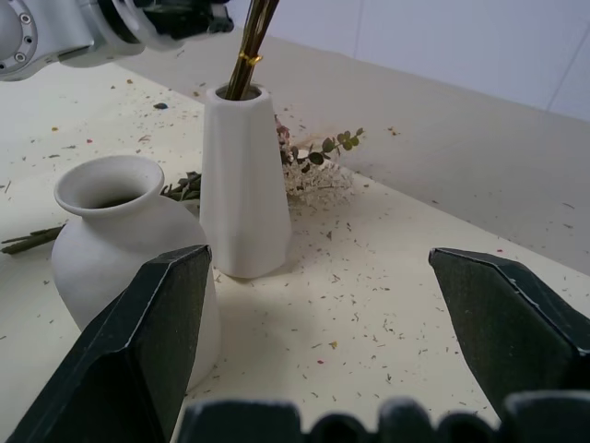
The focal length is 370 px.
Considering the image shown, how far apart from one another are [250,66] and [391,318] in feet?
0.662

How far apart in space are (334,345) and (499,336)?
7.57 inches

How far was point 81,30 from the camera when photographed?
0.233m

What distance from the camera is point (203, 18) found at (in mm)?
220

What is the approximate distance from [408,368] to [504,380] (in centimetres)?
18.7

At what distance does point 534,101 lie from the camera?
2.048 feet

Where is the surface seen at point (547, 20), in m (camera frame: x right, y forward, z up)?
(0.395, 0.564, 0.304)

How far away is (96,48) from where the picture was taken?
0.797 ft

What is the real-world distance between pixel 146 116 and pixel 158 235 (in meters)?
0.429

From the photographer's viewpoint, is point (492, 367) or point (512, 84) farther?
point (512, 84)

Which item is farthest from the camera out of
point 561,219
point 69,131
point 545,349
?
point 69,131

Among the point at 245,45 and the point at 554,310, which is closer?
the point at 554,310

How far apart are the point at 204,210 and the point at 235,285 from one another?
66mm

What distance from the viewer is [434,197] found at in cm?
40.2

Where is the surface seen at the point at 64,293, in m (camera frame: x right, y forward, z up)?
(-0.104, 0.166, -0.035)

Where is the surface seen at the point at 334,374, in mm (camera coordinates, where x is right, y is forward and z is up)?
(28, 238, -102)

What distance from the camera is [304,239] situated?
0.340m

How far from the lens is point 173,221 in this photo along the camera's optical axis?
17.9 cm

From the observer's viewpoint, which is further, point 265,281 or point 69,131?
point 69,131

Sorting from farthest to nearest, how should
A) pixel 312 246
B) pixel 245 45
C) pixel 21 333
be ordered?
pixel 312 246
pixel 21 333
pixel 245 45

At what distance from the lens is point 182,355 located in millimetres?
80

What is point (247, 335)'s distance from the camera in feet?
0.847

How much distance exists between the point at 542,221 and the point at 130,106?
0.568 meters
